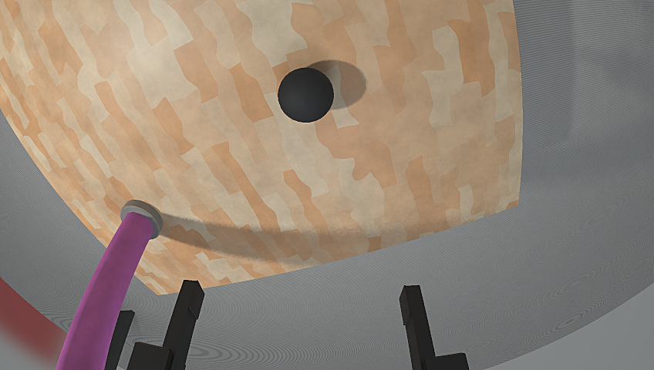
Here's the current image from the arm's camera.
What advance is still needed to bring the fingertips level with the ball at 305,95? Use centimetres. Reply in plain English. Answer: Ignoring sideways offset, the ball at 305,95 is ahead of the fingertips along the tool axis by 23.6 centimetres.
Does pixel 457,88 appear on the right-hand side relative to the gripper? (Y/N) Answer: Y
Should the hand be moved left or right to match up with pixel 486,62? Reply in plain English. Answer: Relative to the gripper, pixel 486,62 is on the right.
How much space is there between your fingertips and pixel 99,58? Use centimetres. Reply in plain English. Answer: Measured at the fingertips, my distance to pixel 99,58 is 43.8 centimetres.
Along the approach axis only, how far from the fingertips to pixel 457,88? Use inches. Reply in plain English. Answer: For the fingertips to be even with pixel 457,88, the arm must advance 12.0 inches.
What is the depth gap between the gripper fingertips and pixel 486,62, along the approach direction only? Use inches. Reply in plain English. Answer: In the pointing direction, the distance still to close between the jaws and pixel 486,62 is 12.0 inches.
